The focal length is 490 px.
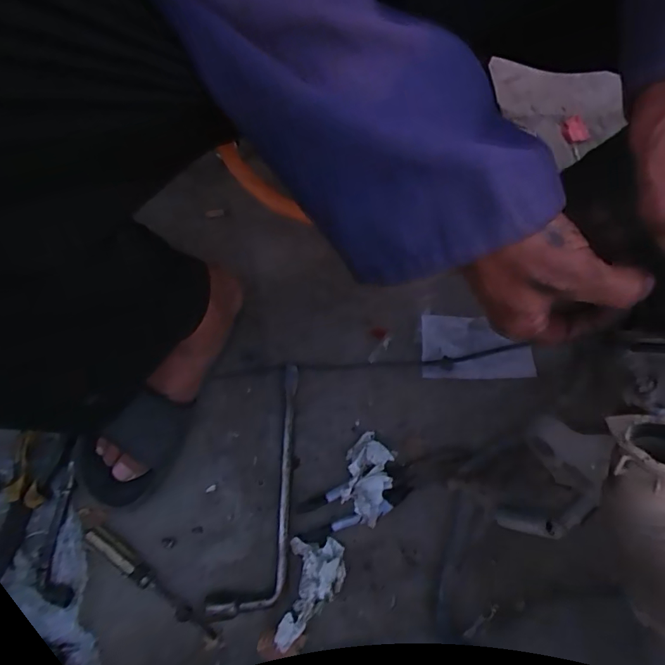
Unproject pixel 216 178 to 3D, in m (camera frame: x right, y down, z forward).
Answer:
(-0.149, -0.198, 0.624)

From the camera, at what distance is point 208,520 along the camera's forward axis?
0.504m

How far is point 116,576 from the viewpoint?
1.530ft

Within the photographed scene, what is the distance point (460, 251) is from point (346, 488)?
0.332 m

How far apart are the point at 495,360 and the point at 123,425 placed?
1.388ft

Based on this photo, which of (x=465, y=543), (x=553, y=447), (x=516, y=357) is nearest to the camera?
(x=553, y=447)

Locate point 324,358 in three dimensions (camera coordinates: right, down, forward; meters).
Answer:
(-0.009, 0.031, 0.579)

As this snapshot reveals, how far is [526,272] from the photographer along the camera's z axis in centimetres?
25.0

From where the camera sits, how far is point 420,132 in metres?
0.231

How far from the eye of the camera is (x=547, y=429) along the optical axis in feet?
1.235

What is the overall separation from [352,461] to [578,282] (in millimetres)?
340

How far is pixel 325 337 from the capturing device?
23.20 inches

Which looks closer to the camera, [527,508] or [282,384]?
[527,508]

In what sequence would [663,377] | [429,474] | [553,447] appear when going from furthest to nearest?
1. [429,474]
2. [553,447]
3. [663,377]

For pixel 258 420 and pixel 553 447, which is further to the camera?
pixel 258 420

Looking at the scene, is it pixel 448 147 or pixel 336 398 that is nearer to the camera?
pixel 448 147

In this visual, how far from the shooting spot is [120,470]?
476 mm

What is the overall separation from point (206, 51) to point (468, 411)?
47.4 centimetres

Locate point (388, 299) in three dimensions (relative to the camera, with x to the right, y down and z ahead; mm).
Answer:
(69, -41, 600)

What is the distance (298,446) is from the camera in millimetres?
532

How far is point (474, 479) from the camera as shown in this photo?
0.487 meters

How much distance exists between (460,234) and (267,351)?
364 mm

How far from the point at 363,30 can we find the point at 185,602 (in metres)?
0.501
